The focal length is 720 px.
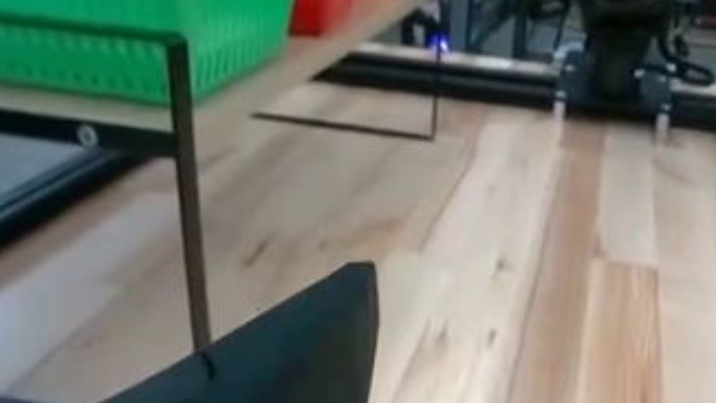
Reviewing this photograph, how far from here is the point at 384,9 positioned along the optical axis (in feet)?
1.626

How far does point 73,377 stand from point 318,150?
0.312 metres

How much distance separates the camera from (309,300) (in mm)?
93

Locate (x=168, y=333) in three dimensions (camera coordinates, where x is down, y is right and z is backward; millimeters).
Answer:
(72, -100, -422)

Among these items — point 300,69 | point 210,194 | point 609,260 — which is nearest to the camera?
point 300,69

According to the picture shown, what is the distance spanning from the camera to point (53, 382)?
38.7cm

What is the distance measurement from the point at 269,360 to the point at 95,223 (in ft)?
1.605

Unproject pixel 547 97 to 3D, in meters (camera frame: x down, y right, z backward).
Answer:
(-0.115, 0.210, -0.764)

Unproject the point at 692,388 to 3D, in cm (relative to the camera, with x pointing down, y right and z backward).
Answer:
(10.1, 17.8, -35.9)

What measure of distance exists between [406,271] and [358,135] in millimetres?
244

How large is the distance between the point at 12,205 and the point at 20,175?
4.2 cm

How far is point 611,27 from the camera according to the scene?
0.705m

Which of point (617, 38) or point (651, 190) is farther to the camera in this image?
point (617, 38)

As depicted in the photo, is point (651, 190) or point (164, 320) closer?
point (164, 320)

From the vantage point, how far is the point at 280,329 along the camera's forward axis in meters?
0.084

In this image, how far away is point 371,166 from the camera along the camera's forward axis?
2.043ft

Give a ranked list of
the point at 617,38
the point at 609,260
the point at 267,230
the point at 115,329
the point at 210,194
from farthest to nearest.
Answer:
the point at 617,38 → the point at 210,194 → the point at 267,230 → the point at 609,260 → the point at 115,329

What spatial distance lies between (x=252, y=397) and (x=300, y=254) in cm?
42.6

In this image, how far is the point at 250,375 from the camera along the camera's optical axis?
73mm

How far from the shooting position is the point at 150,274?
47.6cm

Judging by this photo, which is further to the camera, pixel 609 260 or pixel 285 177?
pixel 285 177

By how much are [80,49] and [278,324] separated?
0.756 feet

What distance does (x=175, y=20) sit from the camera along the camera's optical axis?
10.39 inches
